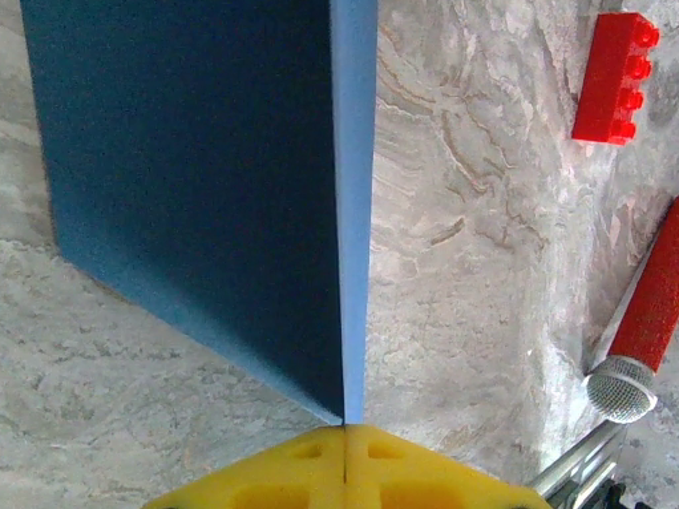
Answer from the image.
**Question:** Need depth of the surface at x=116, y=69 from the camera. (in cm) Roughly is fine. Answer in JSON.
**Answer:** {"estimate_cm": 10}

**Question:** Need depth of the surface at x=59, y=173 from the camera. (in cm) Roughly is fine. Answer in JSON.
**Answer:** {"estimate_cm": 10}

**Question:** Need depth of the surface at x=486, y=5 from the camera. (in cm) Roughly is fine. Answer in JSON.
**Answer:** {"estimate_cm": 19}

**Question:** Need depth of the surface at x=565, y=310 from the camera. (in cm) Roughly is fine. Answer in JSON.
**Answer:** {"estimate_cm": 35}

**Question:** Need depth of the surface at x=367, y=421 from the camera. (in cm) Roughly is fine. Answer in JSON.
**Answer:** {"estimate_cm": 21}

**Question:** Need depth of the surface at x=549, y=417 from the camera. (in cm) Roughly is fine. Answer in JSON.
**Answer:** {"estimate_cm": 39}

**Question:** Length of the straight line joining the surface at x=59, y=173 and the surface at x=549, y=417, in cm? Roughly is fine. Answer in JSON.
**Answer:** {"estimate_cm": 39}

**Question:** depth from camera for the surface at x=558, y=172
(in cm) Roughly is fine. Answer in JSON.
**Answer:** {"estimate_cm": 28}

